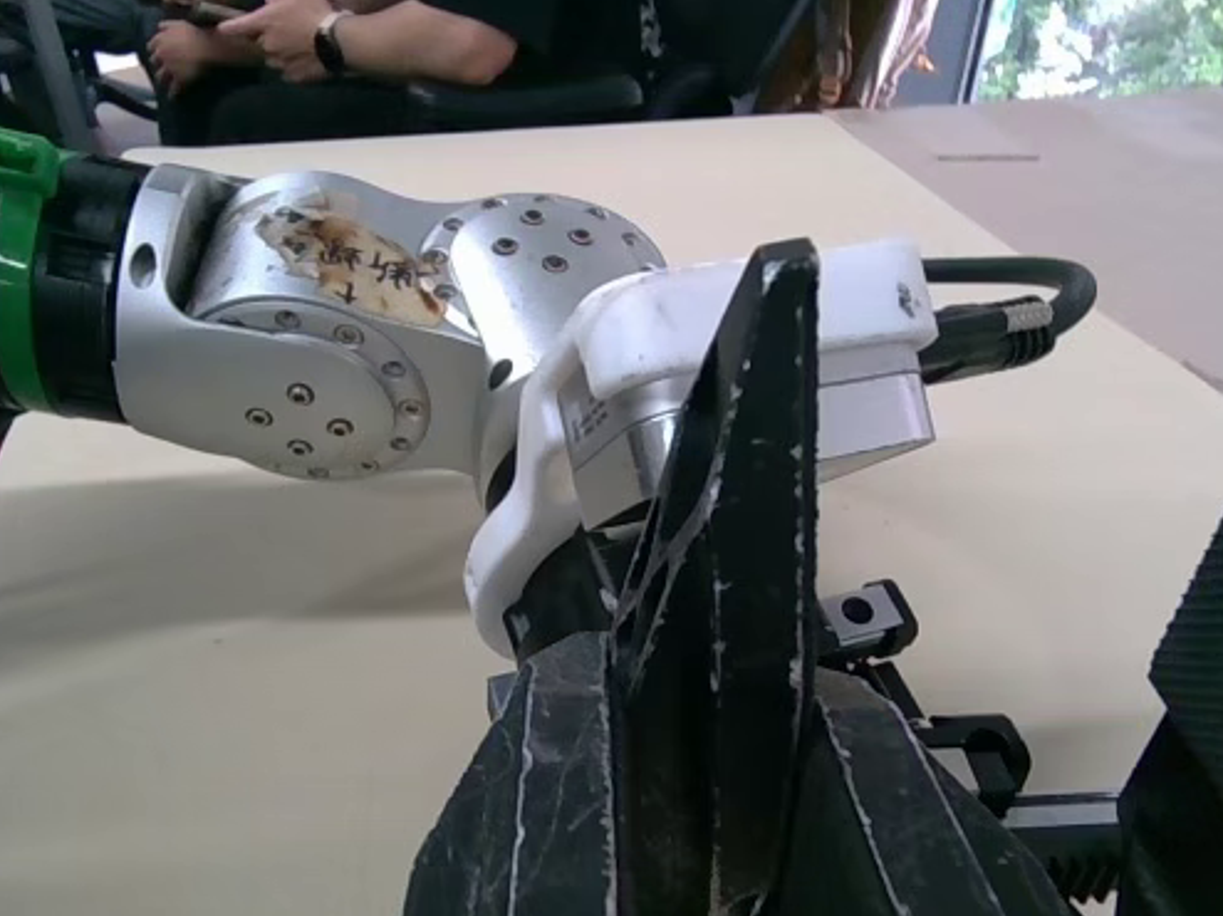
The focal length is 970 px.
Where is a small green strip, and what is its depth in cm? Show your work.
Position in the image: (18, 162)
Opposite edges: (5, 387), (25, 135)
Span in pixels = √((25 - 5)² + (387 - 135)²) = 253 px
Real span ≈ 4.9 cm
Distance from the camera = focal length · real span / span in pixels = 970 · 4.9 / 253 = 18.8 cm
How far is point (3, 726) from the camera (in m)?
0.208
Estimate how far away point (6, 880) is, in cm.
17.9
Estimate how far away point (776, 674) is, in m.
0.072
